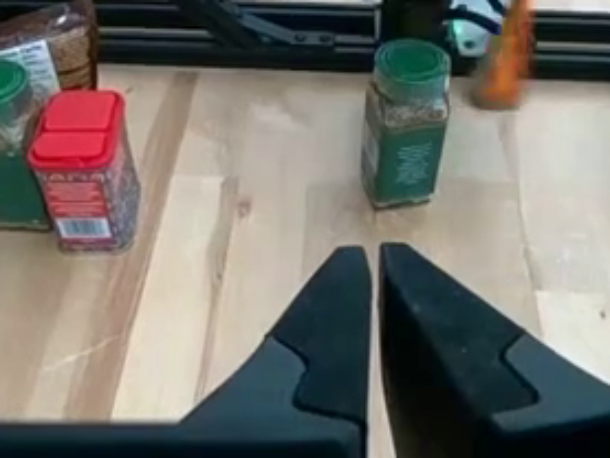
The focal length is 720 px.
Operator: Which side of the image, left or right, is nearer to the red-lidded tin located at 78,157?
1) right
2) left
Robot: 2) left
Operator: Suppose the brown packet located at 49,38 is moved to where the green-lidded jar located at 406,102 now sits. Which way does it go in the image, right or left?
1) right
2) left
Robot: 1) right
Operator: If the brown packet located at 49,38 is to end up where the green-lidded jar is now, must it go left or right in the camera view?
1) right
2) left
Robot: 1) right
